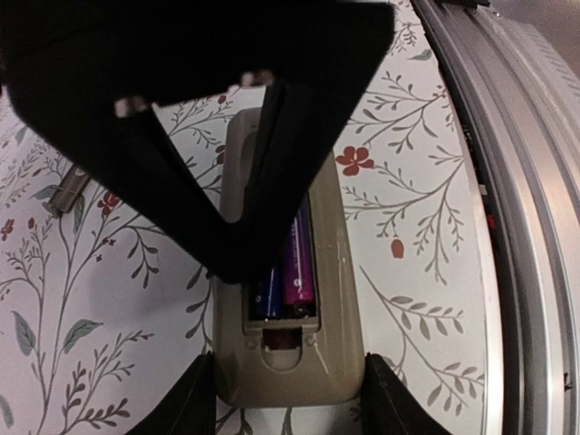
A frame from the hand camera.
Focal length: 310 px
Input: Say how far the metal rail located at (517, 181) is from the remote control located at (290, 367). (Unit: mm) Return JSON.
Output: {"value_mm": 140}
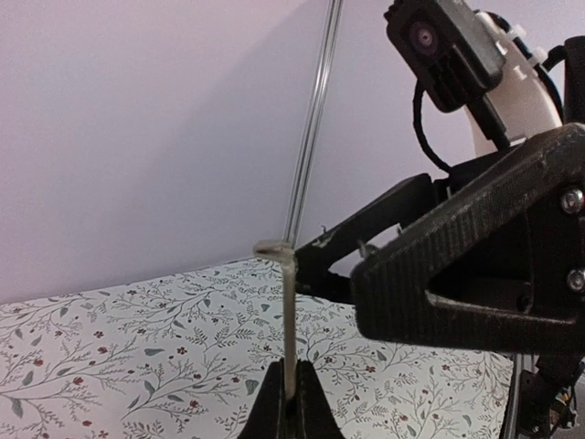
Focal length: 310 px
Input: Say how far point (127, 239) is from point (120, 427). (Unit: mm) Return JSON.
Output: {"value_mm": 386}
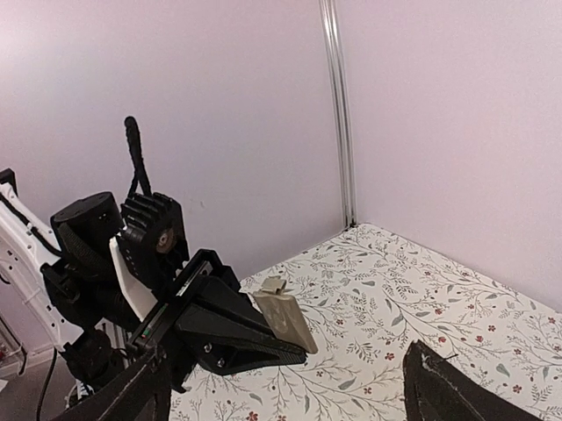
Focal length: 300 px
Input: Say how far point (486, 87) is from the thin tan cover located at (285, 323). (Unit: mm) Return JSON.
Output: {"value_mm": 584}
